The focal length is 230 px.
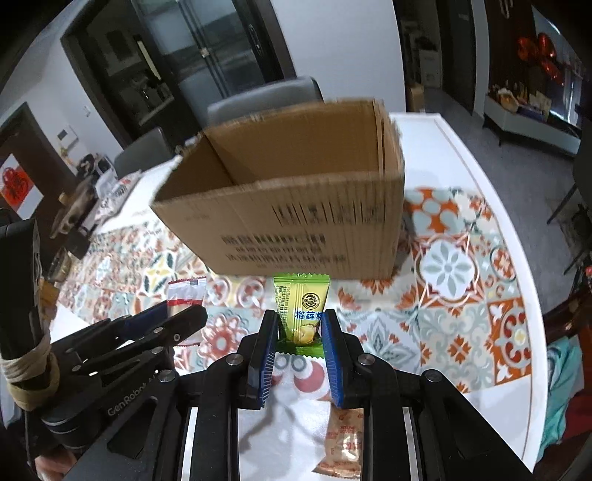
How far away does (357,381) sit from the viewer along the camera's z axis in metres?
0.068

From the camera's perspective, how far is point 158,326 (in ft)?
0.378

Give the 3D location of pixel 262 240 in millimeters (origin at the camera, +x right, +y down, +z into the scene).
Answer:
(-34, -13, 206)

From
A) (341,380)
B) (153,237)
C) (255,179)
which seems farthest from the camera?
(153,237)

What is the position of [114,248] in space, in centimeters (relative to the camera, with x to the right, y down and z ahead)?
(-49.8, -1.9, 46.6)

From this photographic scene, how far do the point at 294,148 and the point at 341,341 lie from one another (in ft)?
0.827

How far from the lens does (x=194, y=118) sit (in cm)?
131.5

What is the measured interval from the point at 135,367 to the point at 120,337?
3.51 inches

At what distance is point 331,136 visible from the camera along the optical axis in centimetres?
24.6

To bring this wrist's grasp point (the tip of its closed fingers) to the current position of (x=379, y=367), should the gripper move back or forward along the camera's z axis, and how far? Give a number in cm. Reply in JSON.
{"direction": "back", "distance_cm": 6.1}

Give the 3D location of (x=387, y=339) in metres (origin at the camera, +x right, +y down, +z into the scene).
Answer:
(0.090, 0.087, 0.211)

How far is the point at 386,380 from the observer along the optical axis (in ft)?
0.203

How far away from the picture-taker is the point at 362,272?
9.13 inches

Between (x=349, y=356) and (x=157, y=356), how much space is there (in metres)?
0.082

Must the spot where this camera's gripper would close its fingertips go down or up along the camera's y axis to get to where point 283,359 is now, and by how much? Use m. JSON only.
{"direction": "down", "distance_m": 0.075}

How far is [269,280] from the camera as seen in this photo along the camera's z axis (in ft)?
0.939

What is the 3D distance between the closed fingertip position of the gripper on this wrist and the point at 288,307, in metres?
0.017

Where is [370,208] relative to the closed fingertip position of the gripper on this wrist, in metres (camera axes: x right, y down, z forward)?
(0.048, -0.068, 0.019)

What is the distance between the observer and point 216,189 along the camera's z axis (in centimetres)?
30.0

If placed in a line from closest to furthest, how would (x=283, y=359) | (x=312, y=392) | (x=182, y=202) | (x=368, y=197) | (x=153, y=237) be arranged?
(x=368, y=197) < (x=182, y=202) < (x=312, y=392) < (x=283, y=359) < (x=153, y=237)

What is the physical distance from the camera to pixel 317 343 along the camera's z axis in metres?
0.114

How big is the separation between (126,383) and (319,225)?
15.8 centimetres

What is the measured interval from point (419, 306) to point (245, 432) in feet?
0.771

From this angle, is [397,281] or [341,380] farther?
[397,281]

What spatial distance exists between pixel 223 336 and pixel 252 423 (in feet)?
0.371

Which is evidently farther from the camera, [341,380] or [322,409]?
[322,409]

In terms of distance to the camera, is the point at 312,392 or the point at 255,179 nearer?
the point at 312,392
